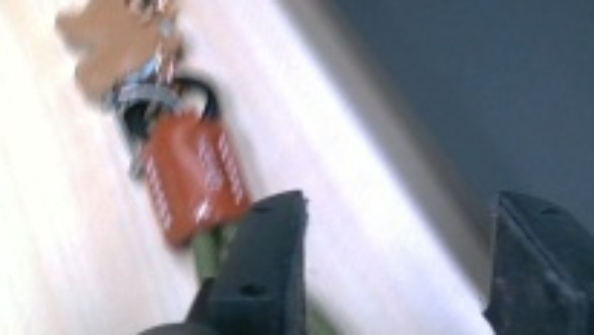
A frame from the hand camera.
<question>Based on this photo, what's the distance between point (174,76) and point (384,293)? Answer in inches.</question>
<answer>3.7</answer>
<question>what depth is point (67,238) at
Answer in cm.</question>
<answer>18.7</answer>
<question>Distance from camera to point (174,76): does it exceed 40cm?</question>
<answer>No.</answer>
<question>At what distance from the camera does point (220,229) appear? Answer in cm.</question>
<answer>17.3</answer>
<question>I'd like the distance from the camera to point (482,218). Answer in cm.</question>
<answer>15.5</answer>
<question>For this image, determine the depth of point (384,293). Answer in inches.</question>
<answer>6.1</answer>
